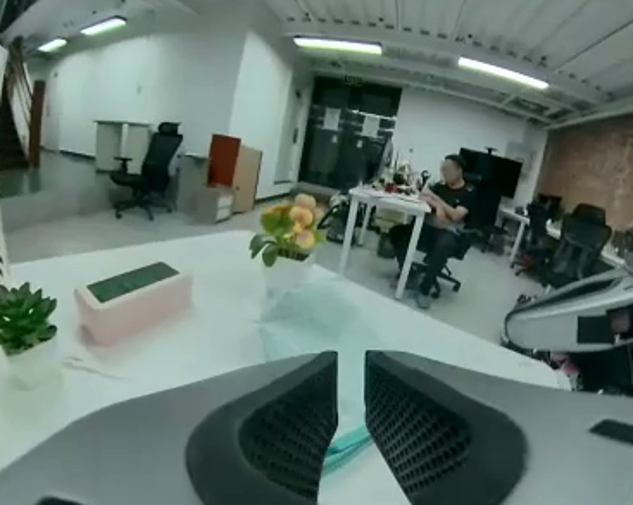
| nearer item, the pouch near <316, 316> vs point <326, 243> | The pouch near <316, 316>. |
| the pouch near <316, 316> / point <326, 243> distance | 9.0 ft. |
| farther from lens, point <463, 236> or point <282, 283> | Point <463, 236>. |
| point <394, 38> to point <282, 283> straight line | 12.6 ft. |
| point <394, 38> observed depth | 8.8 ft. |
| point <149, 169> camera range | 9.0 ft. |
